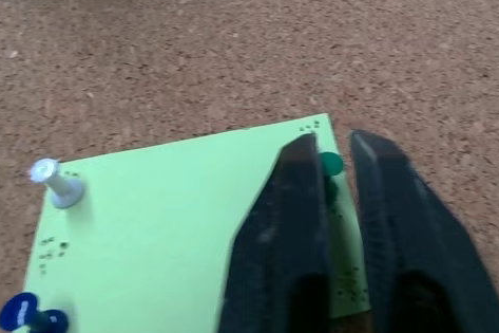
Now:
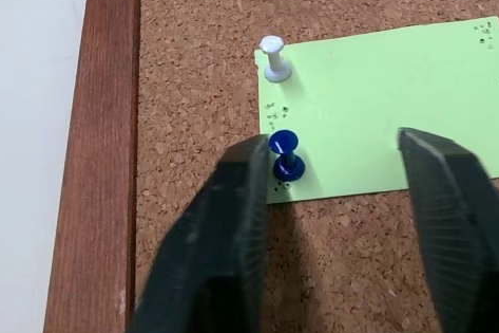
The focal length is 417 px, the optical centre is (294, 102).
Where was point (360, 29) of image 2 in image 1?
[175, 133]
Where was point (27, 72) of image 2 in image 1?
out of view
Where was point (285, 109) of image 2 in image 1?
[64, 245]
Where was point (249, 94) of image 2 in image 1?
[28, 226]
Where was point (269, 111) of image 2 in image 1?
[44, 249]
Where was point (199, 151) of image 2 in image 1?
out of view
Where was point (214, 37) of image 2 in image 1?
[6, 150]
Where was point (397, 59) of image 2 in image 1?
[207, 171]
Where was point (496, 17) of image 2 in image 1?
[325, 114]
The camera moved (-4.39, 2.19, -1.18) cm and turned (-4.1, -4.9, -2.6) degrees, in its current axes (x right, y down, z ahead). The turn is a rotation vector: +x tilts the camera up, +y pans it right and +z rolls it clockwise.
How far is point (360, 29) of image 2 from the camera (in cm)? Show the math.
In image 1: (175, 133)
Lens distortion: small
Corrected for the turn = (175, 133) rotated by (4.1, 4.9, 2.6) degrees = (212, 98)
Disparity in x = 212 - 360 = -148 px
Pixels from centre = 212 - 294 = -82 px
Depth = (focal length * move right - pixels from centre * move ahead) / disparity = (417 * (-4.39) - (-82) * (-1.18)) / (-148) = (-1830.63 - 96.76) / (-148) = -1927.39 / (-148) = 13.0 cm
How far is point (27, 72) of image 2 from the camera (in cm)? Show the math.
In image 1: out of view, so can't triangulate
Estimated depth: about 15.2 cm
